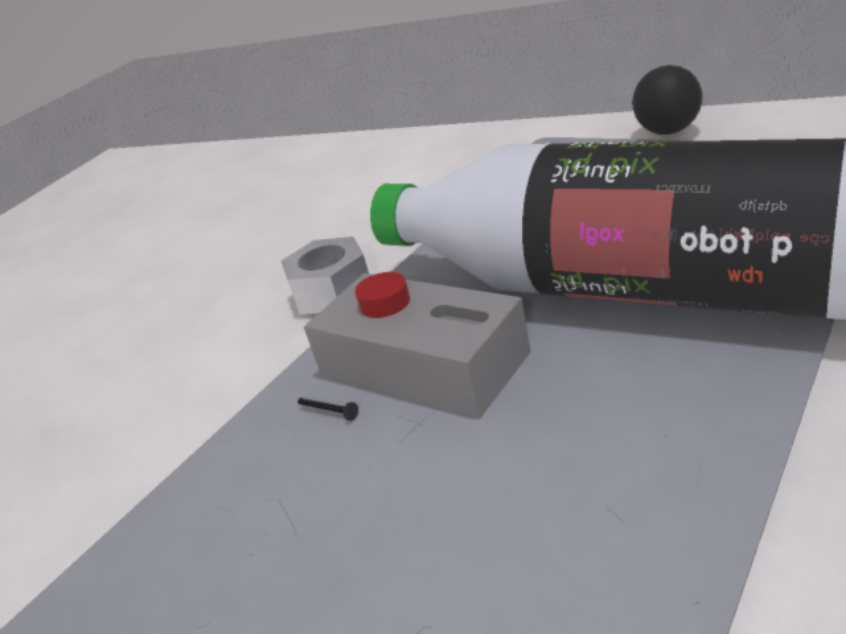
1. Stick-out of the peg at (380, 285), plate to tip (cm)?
approximately 0.9 cm
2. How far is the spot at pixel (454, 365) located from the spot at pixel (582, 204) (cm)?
approximately 8.0 cm
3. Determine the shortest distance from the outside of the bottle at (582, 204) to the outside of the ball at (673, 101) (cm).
approximately 12.0 cm
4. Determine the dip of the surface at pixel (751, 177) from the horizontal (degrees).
approximately 29°
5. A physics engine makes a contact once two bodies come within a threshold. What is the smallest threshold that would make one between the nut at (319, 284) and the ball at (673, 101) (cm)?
approximately 19.0 cm
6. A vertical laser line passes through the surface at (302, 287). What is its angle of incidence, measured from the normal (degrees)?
approximately 90°
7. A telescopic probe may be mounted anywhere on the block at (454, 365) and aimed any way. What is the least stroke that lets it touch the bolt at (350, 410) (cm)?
approximately 1.3 cm
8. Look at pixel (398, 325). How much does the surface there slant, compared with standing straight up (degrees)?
approximately 90°
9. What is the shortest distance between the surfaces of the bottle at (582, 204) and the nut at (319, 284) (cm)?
approximately 0.9 cm
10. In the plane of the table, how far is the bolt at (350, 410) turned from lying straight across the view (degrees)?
approximately 28°
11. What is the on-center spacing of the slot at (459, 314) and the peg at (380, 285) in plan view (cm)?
approximately 3.5 cm
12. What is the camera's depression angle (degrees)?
approximately 32°
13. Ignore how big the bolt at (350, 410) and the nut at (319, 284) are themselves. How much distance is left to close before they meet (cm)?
approximately 6.8 cm
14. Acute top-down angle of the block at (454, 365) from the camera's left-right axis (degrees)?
approximately 33°
